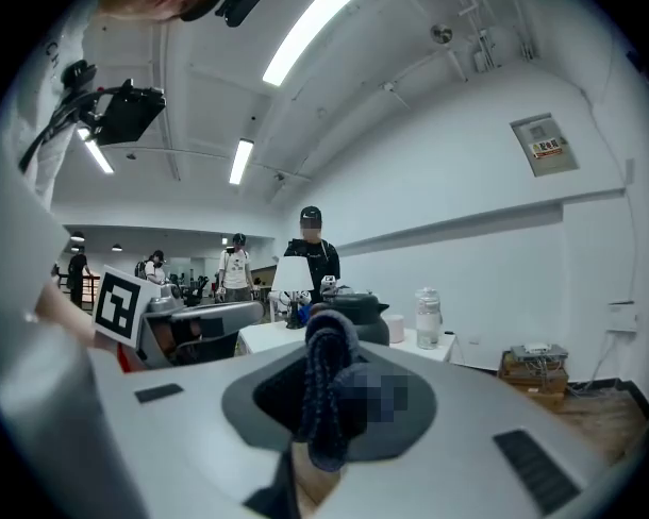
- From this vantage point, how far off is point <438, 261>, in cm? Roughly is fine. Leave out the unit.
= 142
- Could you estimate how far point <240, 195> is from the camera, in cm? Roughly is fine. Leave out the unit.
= 372
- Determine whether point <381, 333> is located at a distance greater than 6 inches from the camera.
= yes
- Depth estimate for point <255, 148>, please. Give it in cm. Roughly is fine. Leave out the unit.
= 251
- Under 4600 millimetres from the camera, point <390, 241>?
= yes
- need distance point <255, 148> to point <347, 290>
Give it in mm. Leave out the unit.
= 3006
